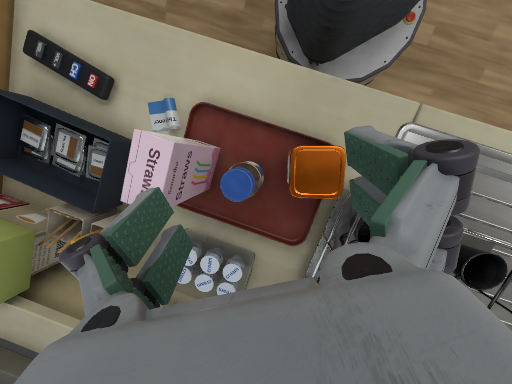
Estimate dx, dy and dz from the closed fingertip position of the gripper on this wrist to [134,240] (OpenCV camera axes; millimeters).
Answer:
(-59, 20, -33)

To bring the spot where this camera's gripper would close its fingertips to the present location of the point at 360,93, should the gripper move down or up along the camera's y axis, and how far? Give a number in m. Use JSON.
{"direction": "up", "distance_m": 0.184}

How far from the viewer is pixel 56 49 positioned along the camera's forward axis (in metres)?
0.399

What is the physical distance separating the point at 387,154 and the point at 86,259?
4.61 inches

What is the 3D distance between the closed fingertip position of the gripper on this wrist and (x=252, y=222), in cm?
31.3

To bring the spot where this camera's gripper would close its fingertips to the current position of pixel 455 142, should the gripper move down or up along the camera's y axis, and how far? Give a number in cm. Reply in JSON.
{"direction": "up", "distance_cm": 1.8}

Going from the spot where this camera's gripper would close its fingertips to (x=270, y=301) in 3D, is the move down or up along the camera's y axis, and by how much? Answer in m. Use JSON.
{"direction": "down", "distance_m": 0.016}

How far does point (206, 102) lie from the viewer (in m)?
0.388

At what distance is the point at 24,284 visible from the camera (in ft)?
1.195

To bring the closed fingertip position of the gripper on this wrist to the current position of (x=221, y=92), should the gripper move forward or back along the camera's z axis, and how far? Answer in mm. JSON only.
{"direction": "forward", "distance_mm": 270}

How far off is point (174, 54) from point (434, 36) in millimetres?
1327

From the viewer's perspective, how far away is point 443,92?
41.56 inches

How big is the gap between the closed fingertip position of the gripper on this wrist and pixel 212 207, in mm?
326

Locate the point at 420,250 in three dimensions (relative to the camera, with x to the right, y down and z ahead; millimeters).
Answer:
(35, 12, 43)

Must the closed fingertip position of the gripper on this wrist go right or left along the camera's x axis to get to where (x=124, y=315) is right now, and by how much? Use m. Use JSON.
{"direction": "left", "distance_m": 0.030}

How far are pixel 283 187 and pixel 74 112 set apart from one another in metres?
0.478

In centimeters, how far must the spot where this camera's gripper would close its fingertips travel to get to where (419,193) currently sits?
8.7

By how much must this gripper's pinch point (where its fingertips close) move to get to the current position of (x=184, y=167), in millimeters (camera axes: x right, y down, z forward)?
(-98, -36, 147)

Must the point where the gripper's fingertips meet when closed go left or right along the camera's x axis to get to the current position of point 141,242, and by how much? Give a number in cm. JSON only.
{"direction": "left", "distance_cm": 5.8}

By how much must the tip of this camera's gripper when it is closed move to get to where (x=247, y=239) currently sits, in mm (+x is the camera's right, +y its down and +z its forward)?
(-20, 102, 318)
